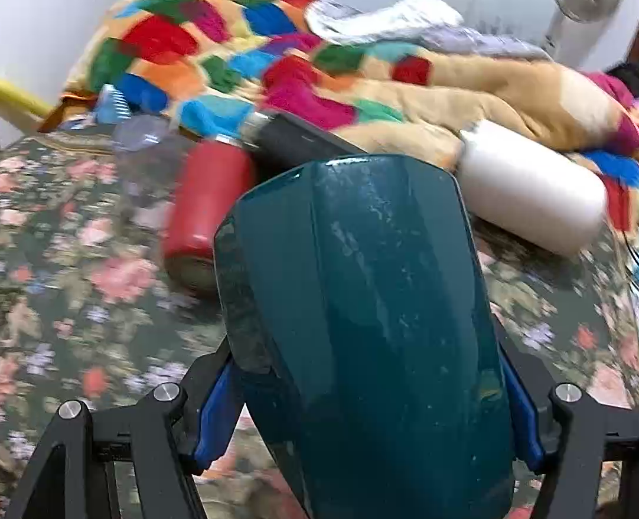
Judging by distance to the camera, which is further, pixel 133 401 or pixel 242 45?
pixel 242 45

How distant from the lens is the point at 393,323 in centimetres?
6.6

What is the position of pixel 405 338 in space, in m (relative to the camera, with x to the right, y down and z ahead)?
(0.016, 0.015, 0.066)

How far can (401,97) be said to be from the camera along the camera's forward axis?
0.615 metres

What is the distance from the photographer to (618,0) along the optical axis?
3.137 ft

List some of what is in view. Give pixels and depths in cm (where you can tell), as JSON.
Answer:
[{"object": "red bottle", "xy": [207, 201], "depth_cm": 24.1}, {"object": "floral-covered table", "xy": [42, 295]}, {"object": "clear glass", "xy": [139, 136]}, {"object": "dark teal cup", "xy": [361, 348], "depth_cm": 6.6}]

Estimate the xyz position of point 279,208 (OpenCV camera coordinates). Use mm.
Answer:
(-8, -10, 72)

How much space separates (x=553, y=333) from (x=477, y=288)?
0.779 ft

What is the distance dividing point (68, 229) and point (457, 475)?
36.9 centimetres

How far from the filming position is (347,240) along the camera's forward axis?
6.7 centimetres

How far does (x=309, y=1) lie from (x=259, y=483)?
1.137 metres

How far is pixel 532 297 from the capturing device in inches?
10.55

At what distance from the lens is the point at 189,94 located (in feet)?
1.871

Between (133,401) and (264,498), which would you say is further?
(133,401)

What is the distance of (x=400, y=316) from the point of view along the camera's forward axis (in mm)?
67

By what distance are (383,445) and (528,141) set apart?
0.293 m

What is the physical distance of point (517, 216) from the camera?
27.0cm

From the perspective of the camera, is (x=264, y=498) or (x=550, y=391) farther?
(x=264, y=498)
